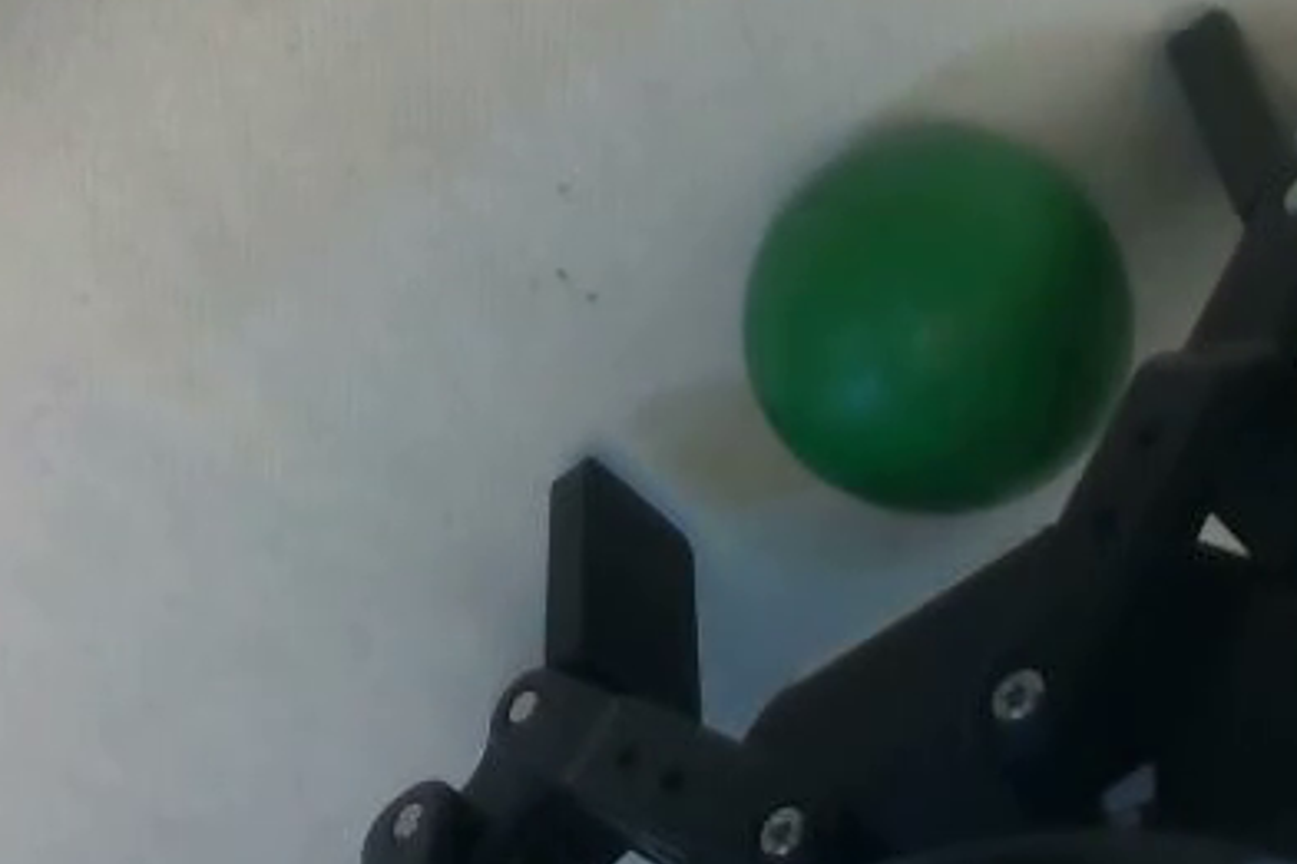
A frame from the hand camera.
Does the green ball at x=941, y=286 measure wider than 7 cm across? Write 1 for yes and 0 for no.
0
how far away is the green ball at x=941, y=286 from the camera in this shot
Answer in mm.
210
